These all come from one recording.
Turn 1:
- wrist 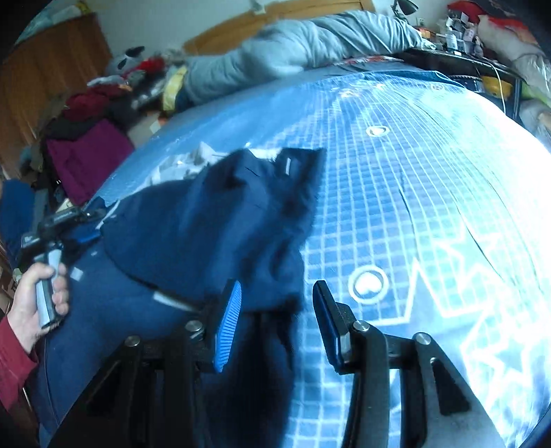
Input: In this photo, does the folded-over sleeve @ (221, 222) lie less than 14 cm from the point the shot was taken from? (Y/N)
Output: N
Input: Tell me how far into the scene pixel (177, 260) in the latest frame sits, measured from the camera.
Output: About 19.4 cm
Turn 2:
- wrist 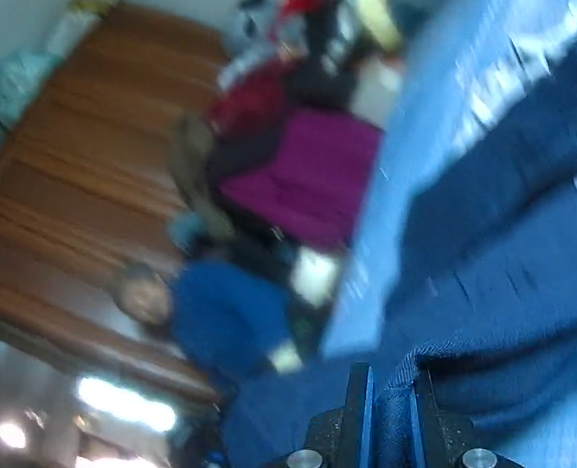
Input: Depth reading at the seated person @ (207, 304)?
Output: About 140.2 cm
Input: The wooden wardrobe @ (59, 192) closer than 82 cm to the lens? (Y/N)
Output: N
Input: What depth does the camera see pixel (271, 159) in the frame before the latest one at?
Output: About 29.7 cm
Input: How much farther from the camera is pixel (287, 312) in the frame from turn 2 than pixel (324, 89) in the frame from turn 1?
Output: 83.1 cm
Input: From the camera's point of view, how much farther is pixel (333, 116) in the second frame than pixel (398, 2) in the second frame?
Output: About 27.3 cm
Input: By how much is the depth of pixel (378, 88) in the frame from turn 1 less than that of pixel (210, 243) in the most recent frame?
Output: 115.5 cm
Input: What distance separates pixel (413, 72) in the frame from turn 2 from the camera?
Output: About 112.9 cm
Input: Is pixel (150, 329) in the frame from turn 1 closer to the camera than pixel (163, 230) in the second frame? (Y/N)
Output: Y
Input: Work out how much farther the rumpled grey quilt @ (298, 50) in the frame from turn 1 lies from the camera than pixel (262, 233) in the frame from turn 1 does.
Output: About 53.6 cm
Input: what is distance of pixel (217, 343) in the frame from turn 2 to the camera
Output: About 141.0 cm
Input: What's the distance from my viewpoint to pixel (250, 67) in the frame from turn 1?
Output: About 79.2 cm
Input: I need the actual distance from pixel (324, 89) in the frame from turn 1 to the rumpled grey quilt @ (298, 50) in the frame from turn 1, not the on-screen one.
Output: About 46.0 cm
